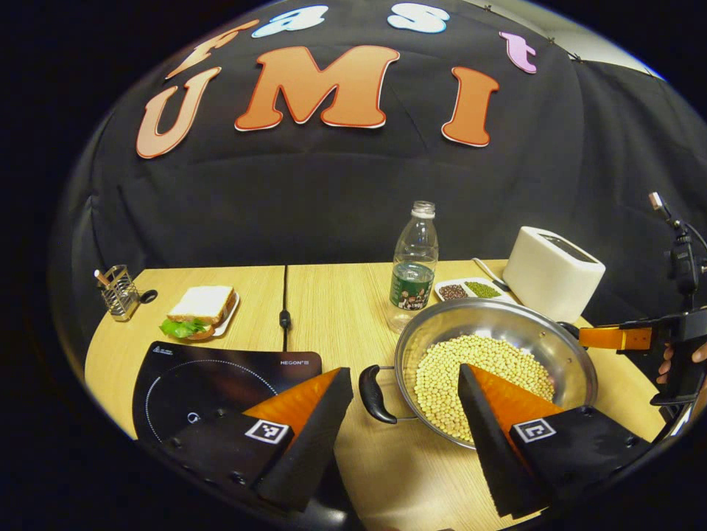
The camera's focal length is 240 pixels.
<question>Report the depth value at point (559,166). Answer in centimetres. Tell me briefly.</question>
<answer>Maybe 50.1 centimeters.</answer>
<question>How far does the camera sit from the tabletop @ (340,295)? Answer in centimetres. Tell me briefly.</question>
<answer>Roughly 48.3 centimeters from the viewpoint.</answer>
